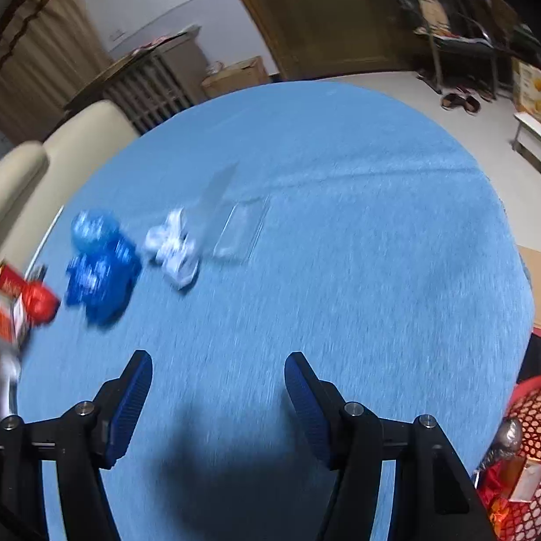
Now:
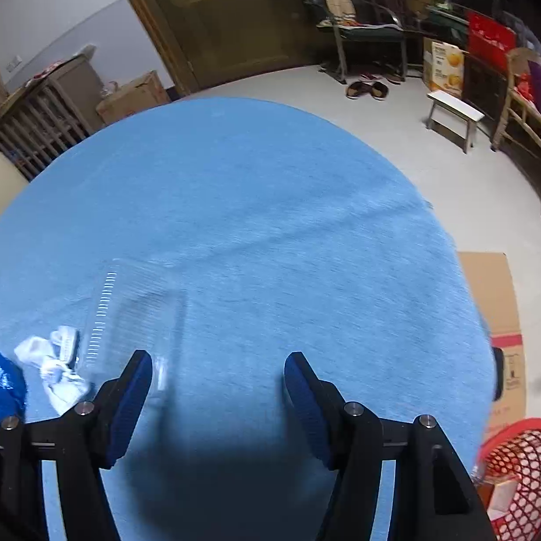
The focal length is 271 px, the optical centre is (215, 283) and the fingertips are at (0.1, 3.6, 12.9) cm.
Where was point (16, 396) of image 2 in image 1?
[131, 272]
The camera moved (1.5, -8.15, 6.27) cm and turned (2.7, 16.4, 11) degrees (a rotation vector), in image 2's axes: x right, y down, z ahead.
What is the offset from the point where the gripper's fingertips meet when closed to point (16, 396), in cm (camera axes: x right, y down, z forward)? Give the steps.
In image 1: (131, 272)
Lens distortion: too large to triangulate
Estimated depth ≈ 18.0 cm
Right of the camera ≈ -18.1 cm
Down from the camera ≈ 10.3 cm
From the fingertips = (right, down, depth) - fingertips = (-18.1, 10.3, 18.0) - (0.1, 3.6, 12.9) = (-18.2, 6.7, 5.1) cm
If I closed now, would that point be between the fingertips? no
